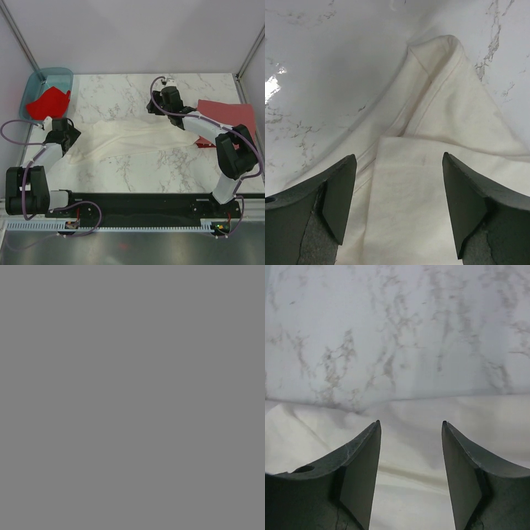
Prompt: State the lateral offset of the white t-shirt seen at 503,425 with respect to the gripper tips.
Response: right by 10.1 cm

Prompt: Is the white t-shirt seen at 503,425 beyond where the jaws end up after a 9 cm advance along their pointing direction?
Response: no

